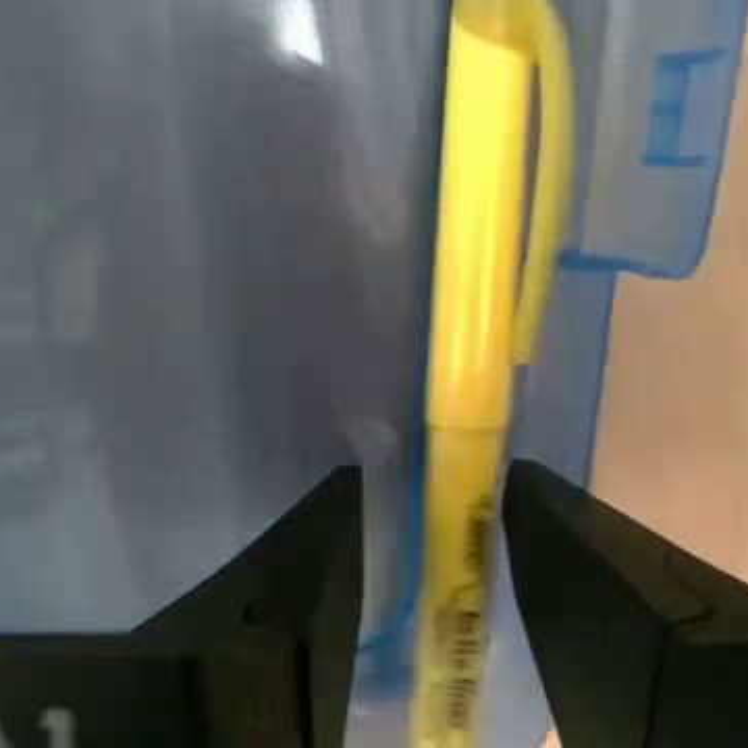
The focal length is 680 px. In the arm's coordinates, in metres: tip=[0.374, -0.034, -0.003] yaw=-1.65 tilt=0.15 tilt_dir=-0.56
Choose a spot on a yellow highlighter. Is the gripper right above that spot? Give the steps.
Yellow highlighter: at (472, 312)
Spot straight below the gripper: (437, 493)
Offset right in the picture ~ 0.003 m
Offset up in the picture ~ 0.030 m
Picture right, in the arm's axes = (cos(yaw), sin(yaw)) = (cos(-1.65), sin(-1.65)) = (-0.079, -0.997)
Picture up, in the arm's axes = (-sin(yaw), cos(yaw)) = (0.997, -0.079)
Move = offset right * picture right + offset up * picture up = 0.003 * (-0.079, -0.997) + 0.030 * (0.997, -0.079) = (0.030, -0.005) m
New position = tip + move = (0.374, -0.034) + (0.030, -0.005) = (0.404, -0.039) m
Distance to move = sqrt(0.030**2 + (-0.005)**2) = 0.030 m
Lined up (within 0.02 m)? 0.030 >= 0.02, so no
